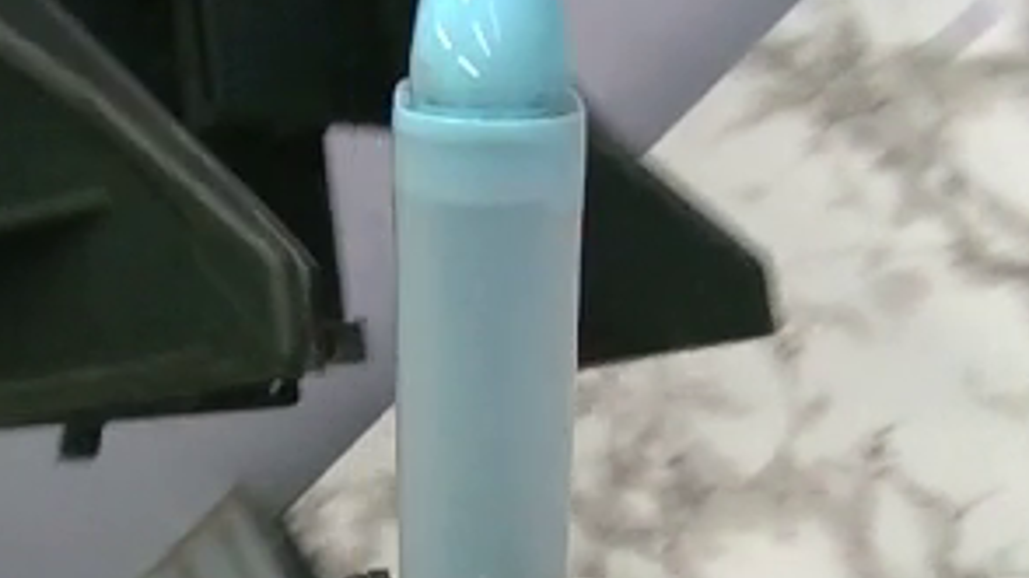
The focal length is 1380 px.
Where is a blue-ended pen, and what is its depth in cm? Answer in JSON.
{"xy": [491, 134], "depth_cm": 9.6}
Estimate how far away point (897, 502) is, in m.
0.51
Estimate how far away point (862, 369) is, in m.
0.56
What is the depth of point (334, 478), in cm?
71.2
